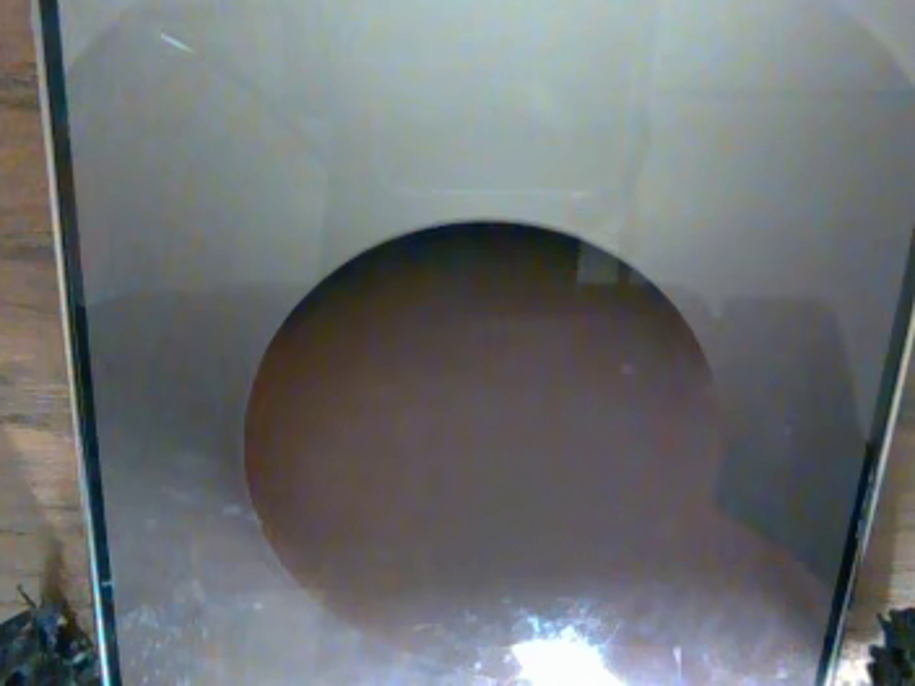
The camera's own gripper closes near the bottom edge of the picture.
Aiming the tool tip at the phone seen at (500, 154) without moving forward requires 0.005 meters right and 0.056 meters up.
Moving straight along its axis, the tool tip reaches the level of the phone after 0.005 meters.
